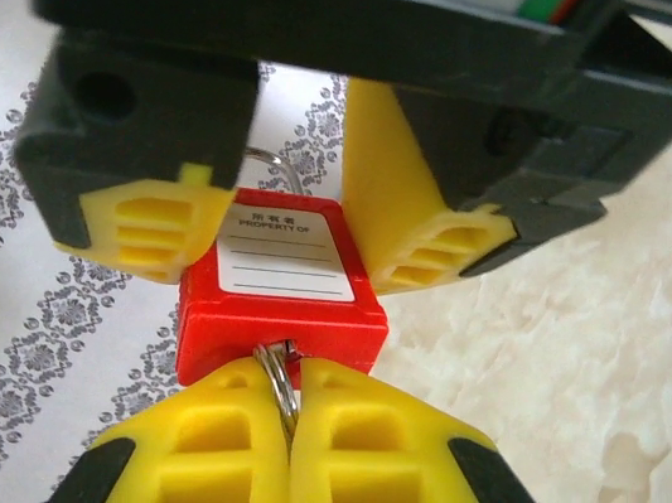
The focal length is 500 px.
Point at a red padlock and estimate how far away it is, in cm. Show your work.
Pixel: (280, 276)
Opposite edges: (181, 289), (366, 276)
Span in pixels = sqrt((366 - 181)**2 + (289 - 276)**2) = 185 px
Real span ~ 3.7 cm
Distance = focal length * real span / span in pixels = 500 * 3.7 / 185 = 10.0 cm
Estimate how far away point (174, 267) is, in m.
0.095
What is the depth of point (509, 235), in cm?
8.0
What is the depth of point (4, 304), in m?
0.527
